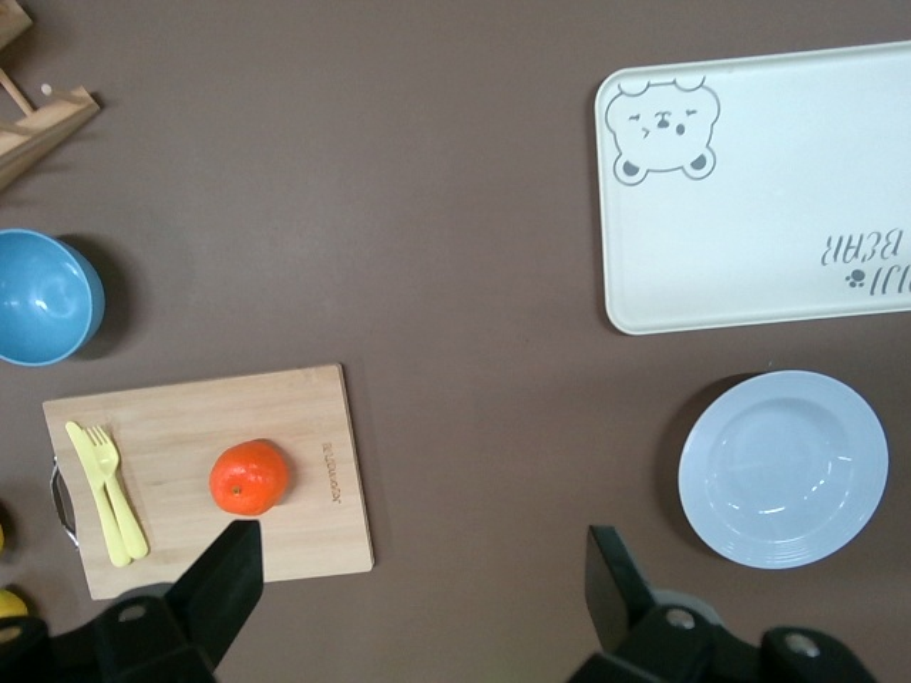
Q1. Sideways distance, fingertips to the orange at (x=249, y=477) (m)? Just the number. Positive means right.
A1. -0.200

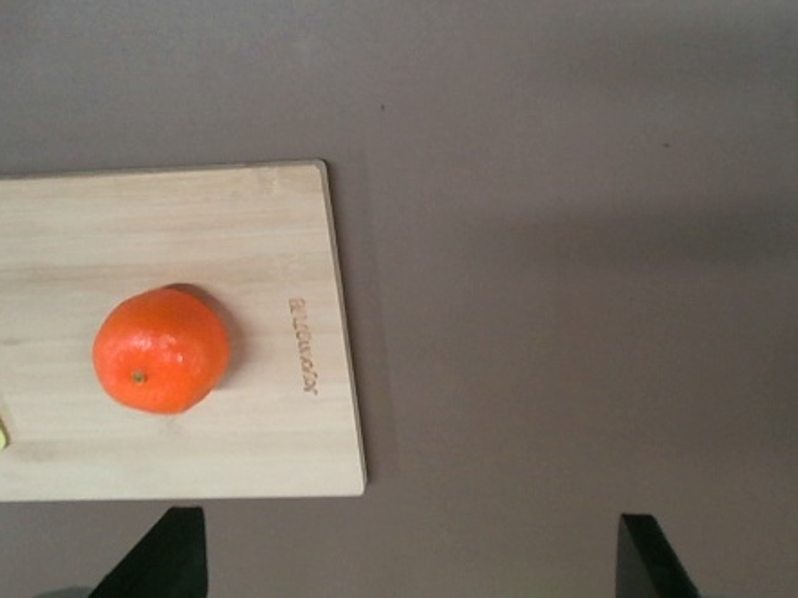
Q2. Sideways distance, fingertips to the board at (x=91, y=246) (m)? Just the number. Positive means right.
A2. -0.218

